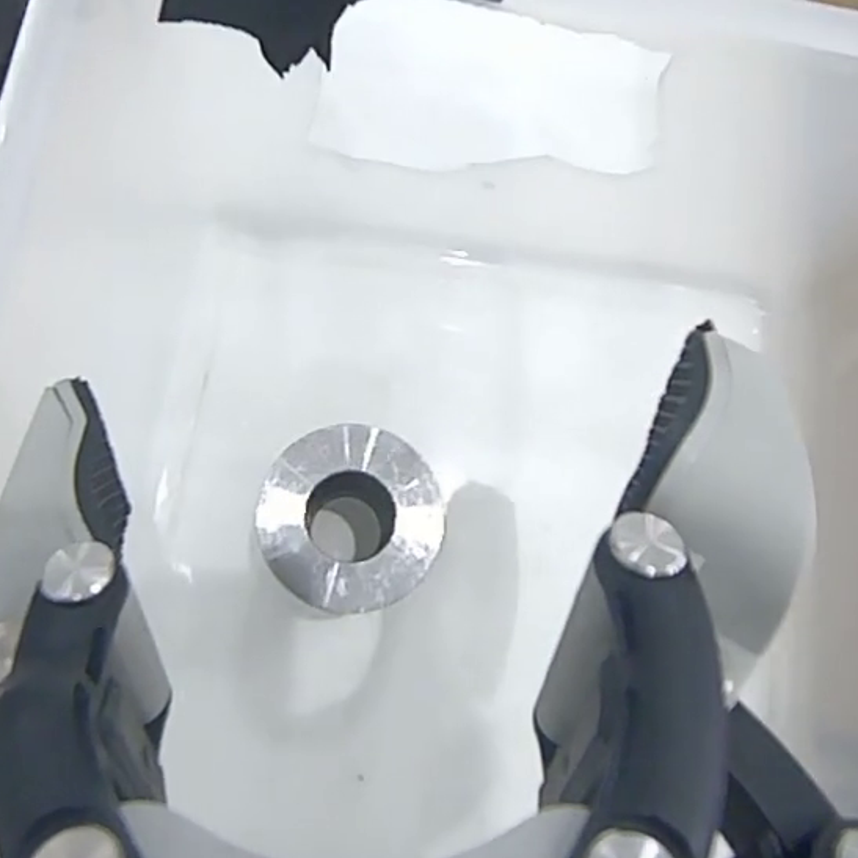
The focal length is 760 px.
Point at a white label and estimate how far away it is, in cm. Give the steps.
Pixel: (494, 83)
Edges: (329, 67), (654, 119)
Span in the image = sqrt((654 - 329)^2 + (119 - 67)^2) = 329 px
True span ≈ 7.1 cm
Distance = focal length * true span / span in the image = 760 * 7.1 / 329 = 16.4 cm
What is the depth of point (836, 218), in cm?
18.8
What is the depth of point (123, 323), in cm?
20.4
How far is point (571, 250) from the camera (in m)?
0.222
